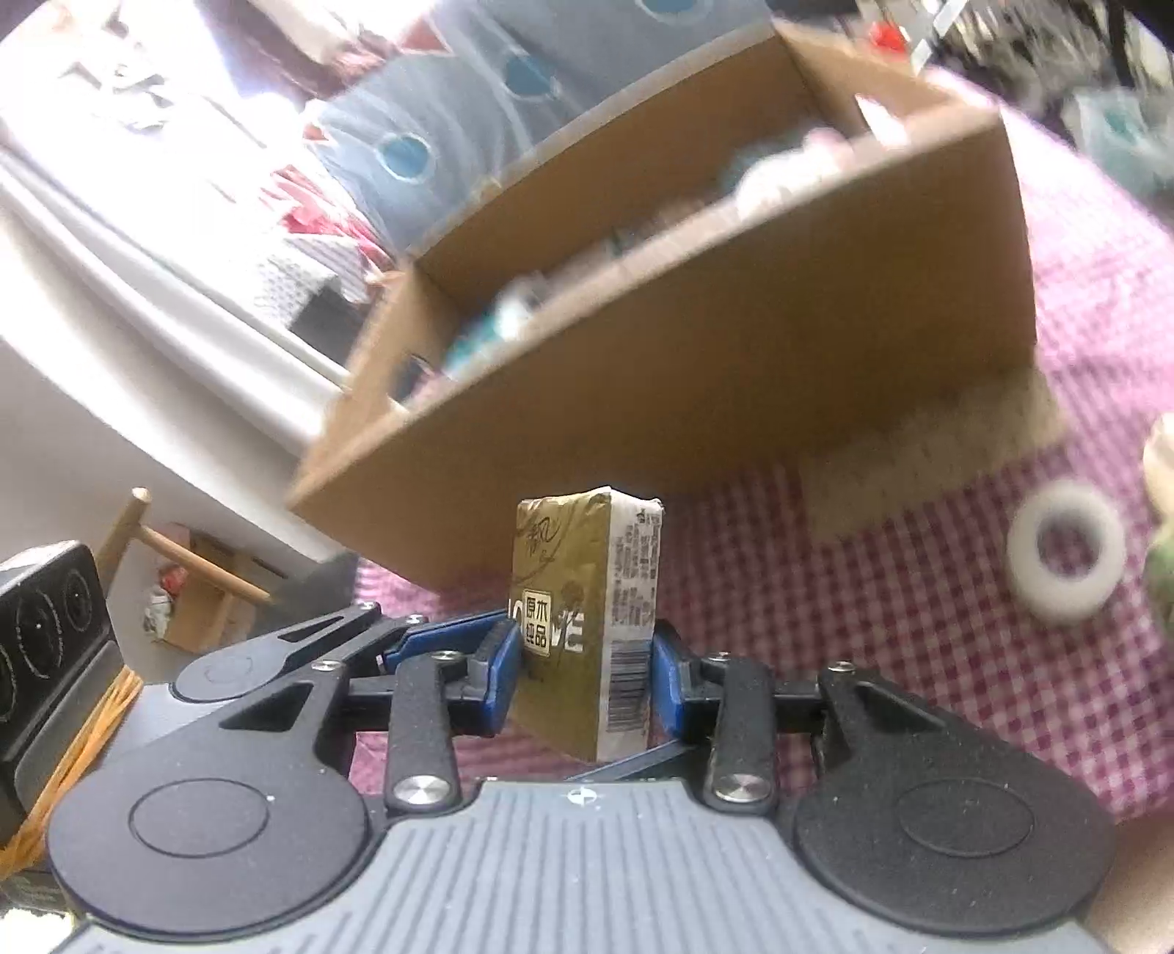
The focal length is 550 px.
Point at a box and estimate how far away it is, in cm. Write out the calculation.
Pixel: (585, 551)
Opposite edges: (572, 756), (590, 490)
Apparent size = √((590 − 572)² + (756 − 490)²) = 267 px
Actual size ≈ 6.5 cm
Depth = focal length × actual size / apparent size = 550 × 6.5 / 267 = 13.4 cm
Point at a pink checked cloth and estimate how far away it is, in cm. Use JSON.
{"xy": [910, 597], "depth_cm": 17.2}
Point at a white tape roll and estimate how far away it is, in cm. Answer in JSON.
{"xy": [1049, 511], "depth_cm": 14.0}
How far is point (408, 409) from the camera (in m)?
0.23
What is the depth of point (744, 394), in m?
0.21
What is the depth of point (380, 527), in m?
0.29
